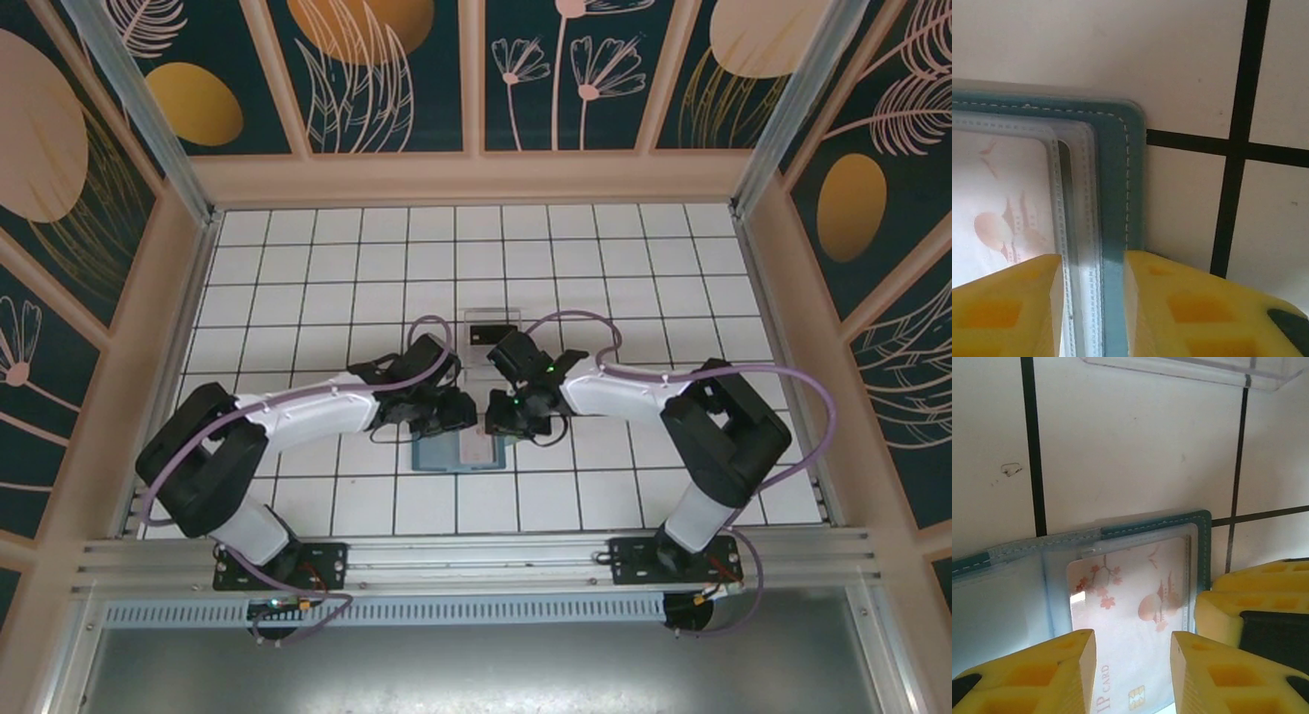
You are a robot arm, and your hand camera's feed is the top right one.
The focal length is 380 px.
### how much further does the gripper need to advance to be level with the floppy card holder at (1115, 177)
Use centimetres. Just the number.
0.9

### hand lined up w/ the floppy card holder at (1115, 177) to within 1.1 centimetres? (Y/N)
N.

